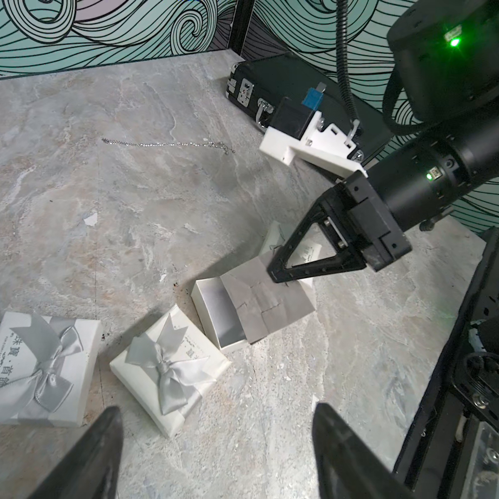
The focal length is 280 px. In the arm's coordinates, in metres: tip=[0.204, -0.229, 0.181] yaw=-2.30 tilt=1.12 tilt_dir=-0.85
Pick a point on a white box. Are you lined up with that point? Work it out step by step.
White box: pixel (10, 364)
Going straight down, the gripper lands at: (168, 451)
Error right in the picture: about -0.124 m
Error up in the picture: about 0.047 m
Picture right, in the arm's axes = (cos(yaw), sin(yaw)) = (cos(-2.30), sin(-2.30)) = (-0.666, -0.746)
Picture up, in the arm's axes = (-sin(yaw), cos(yaw)) = (0.746, -0.666)
Move = error right * picture right + error up * picture up = -0.124 * (-0.666, -0.746) + 0.047 * (0.746, -0.666) = (0.118, 0.061) m
Target = tip + move = (0.204, -0.229) + (0.118, 0.061) = (0.322, -0.168) m
Length of the move = sqrt(0.118^2 + 0.061^2) = 0.133 m
Lined up (within 0.02 m)? 0.133 >= 0.02, so no
